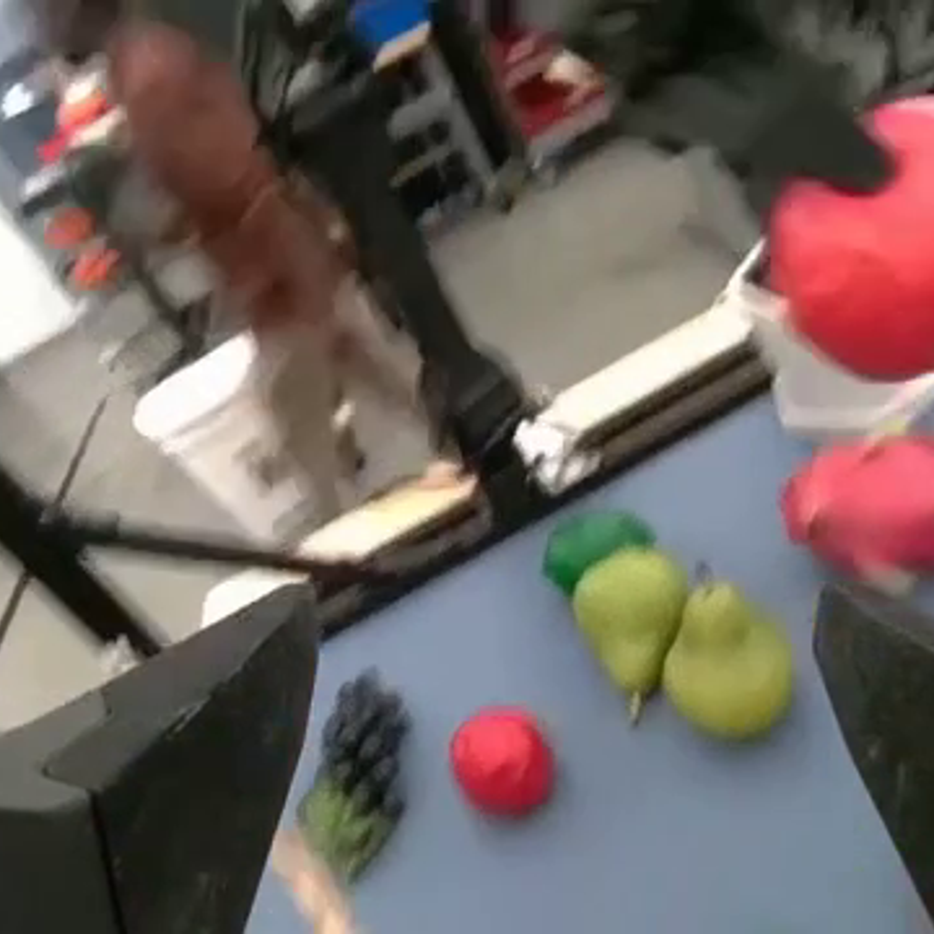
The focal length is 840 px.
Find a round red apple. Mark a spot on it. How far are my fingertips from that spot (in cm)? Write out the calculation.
Where the fingertips would meet: pixel (565, 615), depth ≈ 10.9 cm
Round red apple: pixel (499, 748), depth ≈ 51.9 cm
Ahead = object depth - fingertip depth = 51.9 - 10.9 = 41.0 cm
Right of the fingertips ≈ -0.1 cm
Down from the fingertips ≈ 15.2 cm
Total distance = √(ahead² + right² + down²) = √(41.0² + (-0.1)² + 15.2²) = 43.7 cm
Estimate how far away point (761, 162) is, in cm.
23.3
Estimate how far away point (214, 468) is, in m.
2.441
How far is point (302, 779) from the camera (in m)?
0.649
